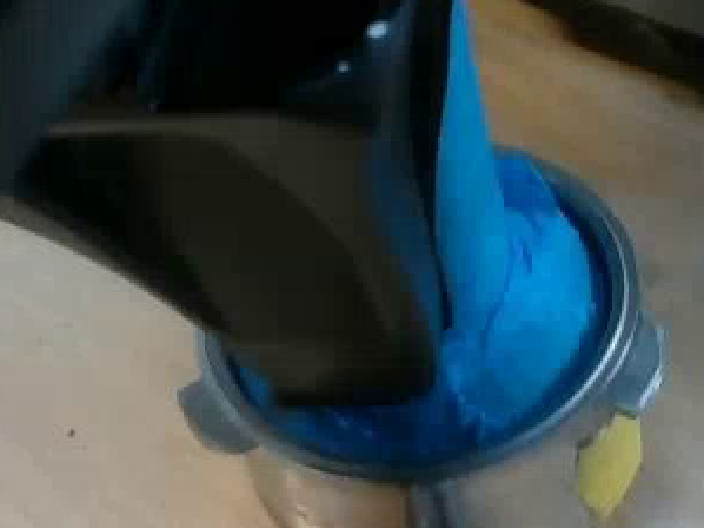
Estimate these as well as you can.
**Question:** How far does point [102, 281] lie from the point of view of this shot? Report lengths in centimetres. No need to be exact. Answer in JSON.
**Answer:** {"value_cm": 25}

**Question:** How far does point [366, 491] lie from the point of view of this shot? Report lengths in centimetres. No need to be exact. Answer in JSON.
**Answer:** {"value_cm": 18}

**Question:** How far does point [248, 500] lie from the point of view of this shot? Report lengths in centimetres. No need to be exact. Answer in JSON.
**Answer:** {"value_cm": 22}

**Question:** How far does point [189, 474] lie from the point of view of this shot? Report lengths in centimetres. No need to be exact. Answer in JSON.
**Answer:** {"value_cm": 22}

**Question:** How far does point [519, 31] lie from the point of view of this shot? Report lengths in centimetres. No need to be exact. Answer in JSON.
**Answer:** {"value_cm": 28}

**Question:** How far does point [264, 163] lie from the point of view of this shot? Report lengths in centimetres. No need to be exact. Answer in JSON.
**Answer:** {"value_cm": 12}

